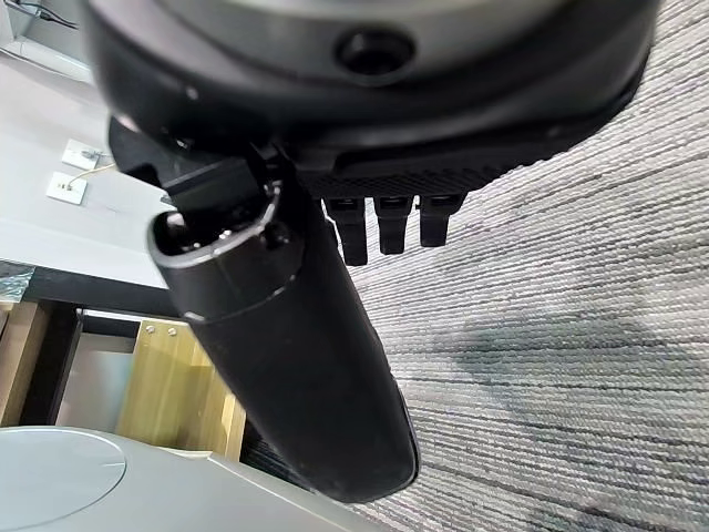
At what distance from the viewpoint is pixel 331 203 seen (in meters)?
0.107

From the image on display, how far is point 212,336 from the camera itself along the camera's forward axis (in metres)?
0.062

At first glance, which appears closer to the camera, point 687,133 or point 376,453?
point 376,453

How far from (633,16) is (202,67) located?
2.09 inches

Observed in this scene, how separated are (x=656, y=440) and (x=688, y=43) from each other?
0.610 feet

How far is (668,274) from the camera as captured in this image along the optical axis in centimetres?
14.9

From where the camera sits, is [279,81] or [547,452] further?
[547,452]

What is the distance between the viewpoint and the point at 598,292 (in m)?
0.171

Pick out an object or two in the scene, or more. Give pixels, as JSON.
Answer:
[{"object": "carpet", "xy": [576, 334]}]

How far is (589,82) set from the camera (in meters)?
0.044

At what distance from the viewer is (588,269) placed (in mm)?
175

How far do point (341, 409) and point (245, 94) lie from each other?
0.059 m

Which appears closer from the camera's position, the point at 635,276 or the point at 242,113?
the point at 242,113

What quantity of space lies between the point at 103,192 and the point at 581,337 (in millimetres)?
1245

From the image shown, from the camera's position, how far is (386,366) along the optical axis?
7.7cm

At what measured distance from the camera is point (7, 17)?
31.94 inches

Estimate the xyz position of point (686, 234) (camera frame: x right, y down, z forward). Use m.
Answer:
(0.147, -0.019, 0.146)

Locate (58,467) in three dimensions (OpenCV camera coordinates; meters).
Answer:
(-0.085, 0.055, 0.096)
